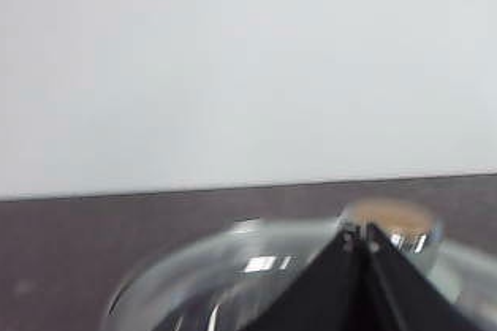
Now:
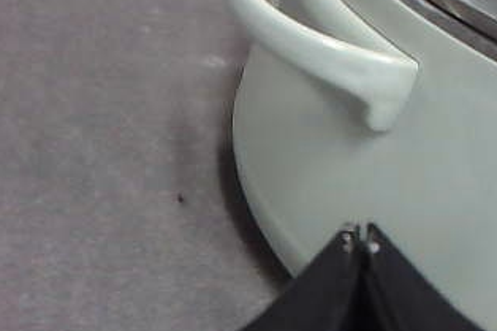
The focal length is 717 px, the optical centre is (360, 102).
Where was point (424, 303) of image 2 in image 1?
on the gripper
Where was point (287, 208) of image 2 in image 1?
out of view
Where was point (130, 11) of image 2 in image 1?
out of view
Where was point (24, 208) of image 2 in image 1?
out of view
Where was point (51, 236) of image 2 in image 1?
out of view
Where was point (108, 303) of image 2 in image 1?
out of view
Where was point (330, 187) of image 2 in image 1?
out of view
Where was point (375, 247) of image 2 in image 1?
on the gripper
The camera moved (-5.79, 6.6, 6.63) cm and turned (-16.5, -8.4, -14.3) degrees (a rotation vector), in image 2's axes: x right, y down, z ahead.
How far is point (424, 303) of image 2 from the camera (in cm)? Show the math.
Match in image 1: it moves with the camera, so can't triangulate
Estimated depth: about 9.8 cm
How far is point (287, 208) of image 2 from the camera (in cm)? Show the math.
Match in image 1: out of view, so can't triangulate
Estimated depth: about 25.1 cm
